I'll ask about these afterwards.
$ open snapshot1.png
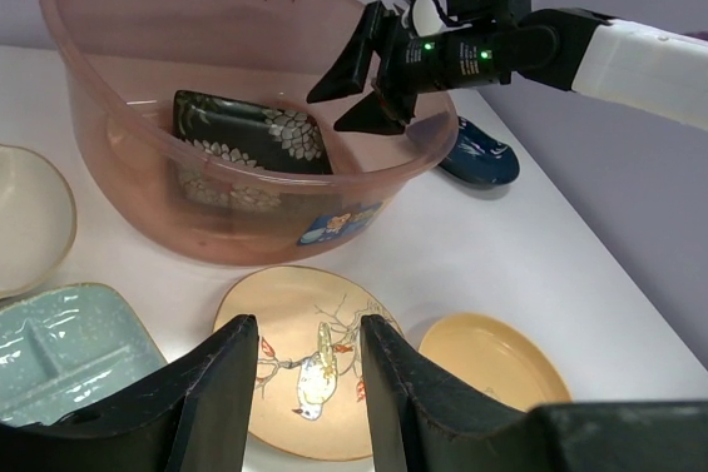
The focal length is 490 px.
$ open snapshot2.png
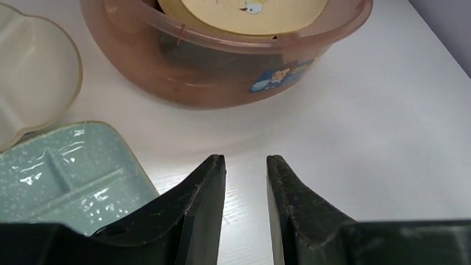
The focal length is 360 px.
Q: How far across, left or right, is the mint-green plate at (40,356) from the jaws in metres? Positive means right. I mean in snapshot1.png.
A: -0.211
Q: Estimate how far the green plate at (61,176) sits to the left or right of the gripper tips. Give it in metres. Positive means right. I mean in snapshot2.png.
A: -0.196
